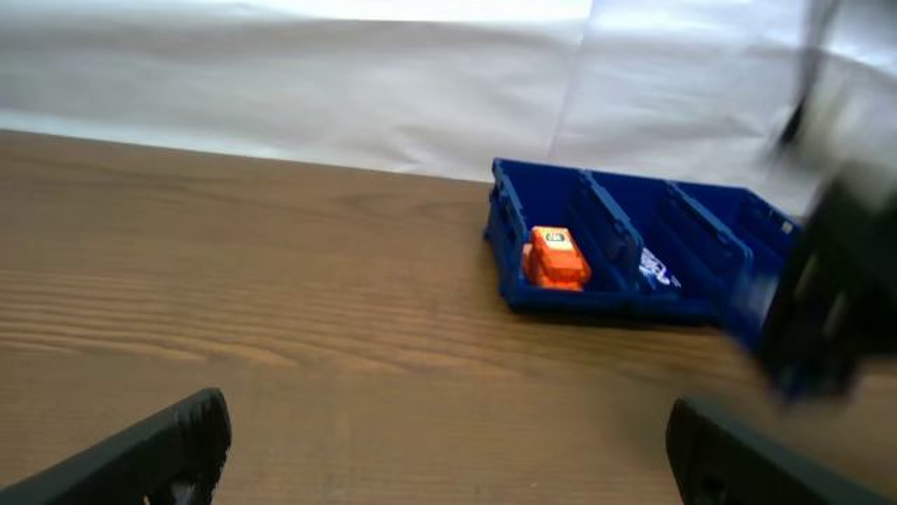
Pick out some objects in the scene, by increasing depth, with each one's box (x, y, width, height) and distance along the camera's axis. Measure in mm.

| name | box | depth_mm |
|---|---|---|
| orange toy car | [523, 226, 68, 64] | 384 |
| blue plastic bin | [485, 159, 312, 173] | 407 |
| blue and white packet | [638, 247, 43, 50] | 416 |

